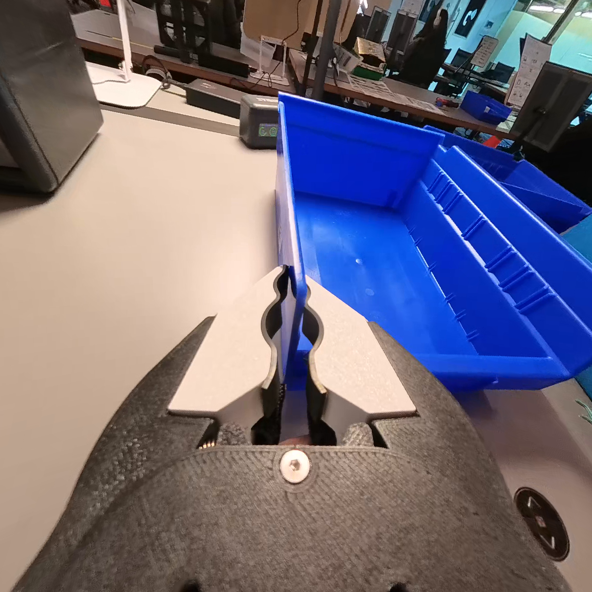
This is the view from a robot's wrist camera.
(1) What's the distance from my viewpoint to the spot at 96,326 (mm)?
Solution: About 174 mm.
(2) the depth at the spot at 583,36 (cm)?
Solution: About 438.5 cm.
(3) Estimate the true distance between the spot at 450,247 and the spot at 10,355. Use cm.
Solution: About 37.7 cm.
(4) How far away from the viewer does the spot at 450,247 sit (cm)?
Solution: About 27.5 cm.
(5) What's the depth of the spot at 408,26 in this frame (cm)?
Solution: About 268.0 cm.
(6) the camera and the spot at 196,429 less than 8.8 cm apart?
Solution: Yes.
